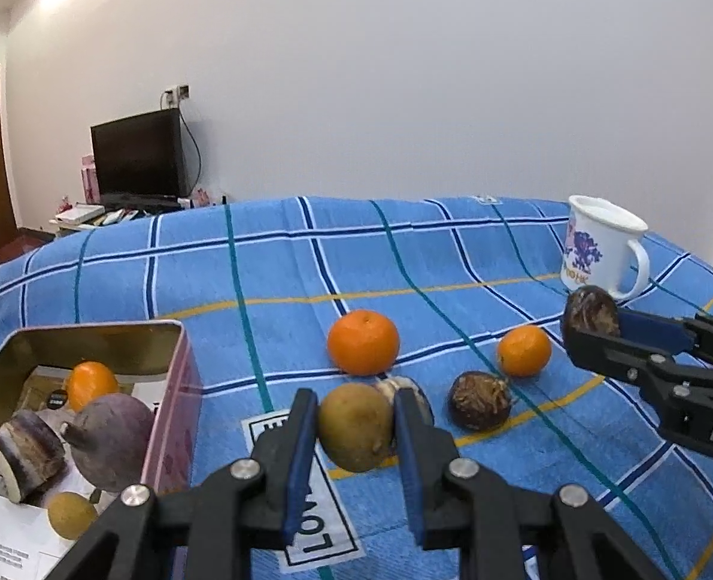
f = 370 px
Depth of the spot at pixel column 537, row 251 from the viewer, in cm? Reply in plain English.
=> Around 40.5 cm.
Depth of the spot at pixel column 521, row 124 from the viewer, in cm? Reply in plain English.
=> Around 106.9 cm.
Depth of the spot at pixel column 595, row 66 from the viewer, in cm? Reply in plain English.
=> Around 86.5 cm.
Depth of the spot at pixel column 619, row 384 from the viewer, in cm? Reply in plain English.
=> Around 21.5 cm.
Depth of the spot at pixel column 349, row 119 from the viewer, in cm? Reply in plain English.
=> Around 127.7 cm.
